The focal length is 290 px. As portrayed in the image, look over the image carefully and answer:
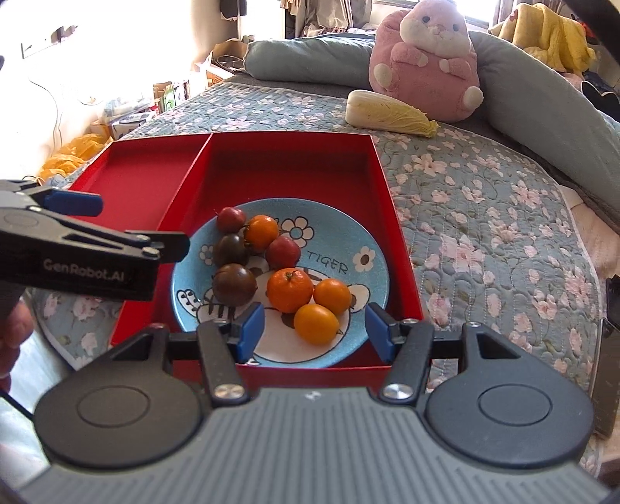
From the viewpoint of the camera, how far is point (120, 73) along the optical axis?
3.790 ft

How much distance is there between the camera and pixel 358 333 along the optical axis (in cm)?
22.8

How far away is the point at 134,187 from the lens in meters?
0.391

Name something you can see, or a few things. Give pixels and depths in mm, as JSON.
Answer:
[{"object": "cabbage", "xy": [390, 113], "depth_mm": 538}, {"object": "pink plush rabbit", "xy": [426, 58], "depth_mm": 570}, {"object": "blue plate", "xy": [333, 240], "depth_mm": 315}, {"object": "green stem", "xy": [290, 276], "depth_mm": 244}, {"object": "flowered quilt", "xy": [484, 217], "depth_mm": 381}]

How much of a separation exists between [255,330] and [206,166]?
329mm

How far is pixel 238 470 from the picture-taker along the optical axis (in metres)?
0.035

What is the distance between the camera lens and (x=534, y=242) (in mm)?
339

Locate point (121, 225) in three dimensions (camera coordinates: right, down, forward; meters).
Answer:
(-0.265, -0.018, 0.330)

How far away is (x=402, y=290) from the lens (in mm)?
245

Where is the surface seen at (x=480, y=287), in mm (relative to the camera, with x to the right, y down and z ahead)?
(188, 55, 285)

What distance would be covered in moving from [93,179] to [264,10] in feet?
7.472

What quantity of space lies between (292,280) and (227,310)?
2.82 inches

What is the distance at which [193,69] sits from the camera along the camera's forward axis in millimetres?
1666

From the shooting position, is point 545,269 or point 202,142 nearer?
point 545,269

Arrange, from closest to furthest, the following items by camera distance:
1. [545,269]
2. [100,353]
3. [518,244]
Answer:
[100,353] → [545,269] → [518,244]

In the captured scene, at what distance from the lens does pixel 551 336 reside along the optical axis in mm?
230

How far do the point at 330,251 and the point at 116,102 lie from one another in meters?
1.462

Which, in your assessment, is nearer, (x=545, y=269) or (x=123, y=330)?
(x=123, y=330)
